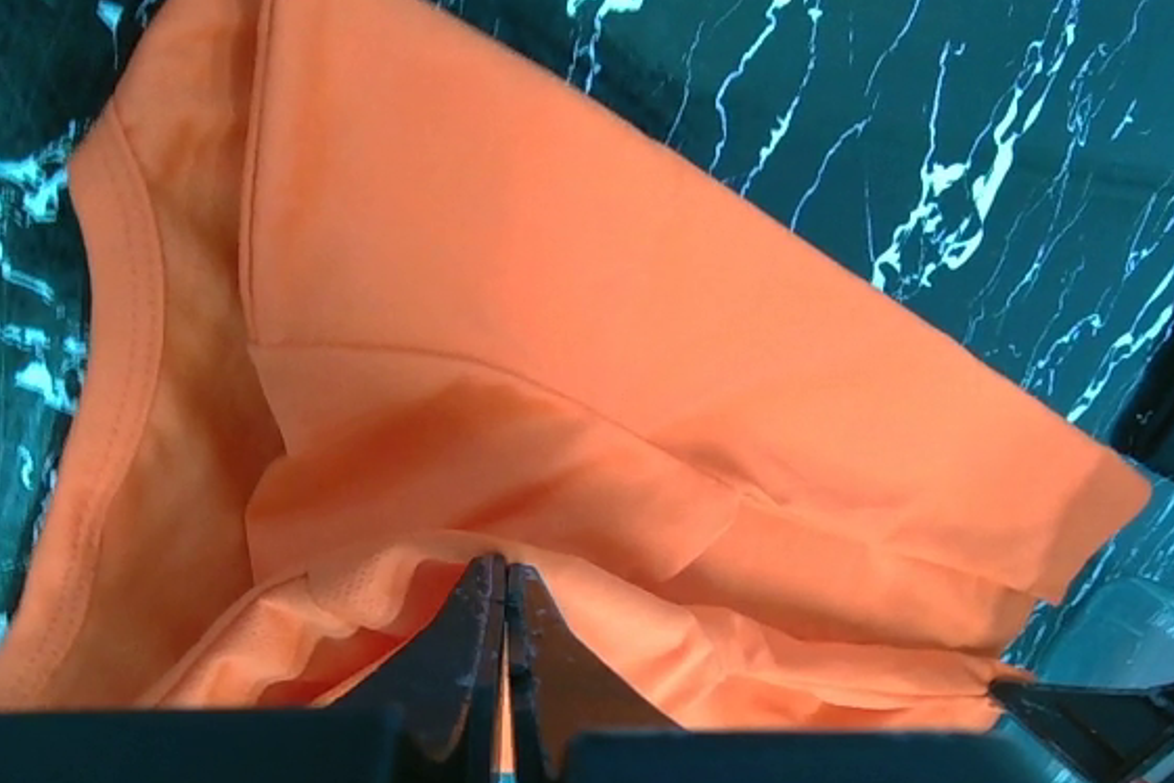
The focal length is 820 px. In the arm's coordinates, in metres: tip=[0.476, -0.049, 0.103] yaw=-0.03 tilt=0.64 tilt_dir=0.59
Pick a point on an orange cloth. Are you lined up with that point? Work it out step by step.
Orange cloth: pixel (423, 321)
Going straight down, the gripper lands at: (324, 389)
Gap right in the image ≈ 0.030 m
Gap up in the image ≈ 0.015 m
Image right, in the arm's axes = (cos(yaw), sin(yaw)) = (cos(-0.03), sin(-0.03)) = (1.000, -0.030)
Image up, in the arm's axes = (-sin(yaw), cos(yaw)) = (0.030, 1.000)
Move = gap right × image right + gap up × image up = 0.030 × (1.000, -0.030) + 0.015 × (0.030, 1.000) = (0.030, 0.014) m
New position = tip + move = (0.476, -0.049) + (0.030, 0.014) = (0.506, -0.035) m
Length of the move = √(0.030² + 0.014²) = 0.033 m
Lined up (within 0.02 m)? 0.033 ≥ 0.02, so no
